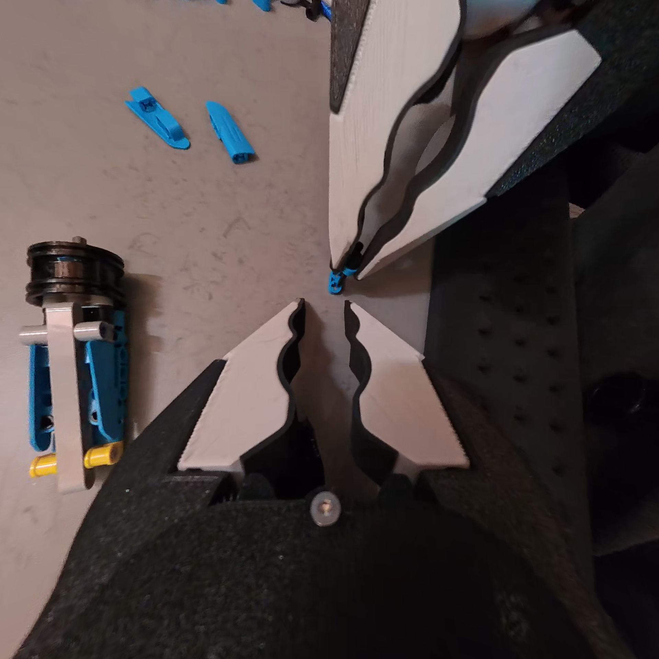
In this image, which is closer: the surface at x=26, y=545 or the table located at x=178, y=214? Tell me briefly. The surface at x=26, y=545 is the nearer one.
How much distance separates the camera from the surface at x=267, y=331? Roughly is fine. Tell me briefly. 11 cm or so.
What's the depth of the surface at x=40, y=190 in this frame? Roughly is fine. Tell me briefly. The surface at x=40, y=190 sits about 14 cm away.
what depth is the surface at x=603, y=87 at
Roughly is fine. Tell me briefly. 8 cm, roughly.
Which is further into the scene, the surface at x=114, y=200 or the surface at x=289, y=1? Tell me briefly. Looks like the surface at x=289, y=1.
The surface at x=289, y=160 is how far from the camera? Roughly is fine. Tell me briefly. Estimated at 18 cm.
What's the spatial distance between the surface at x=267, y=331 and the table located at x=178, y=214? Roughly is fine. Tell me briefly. I'd say 10 cm.
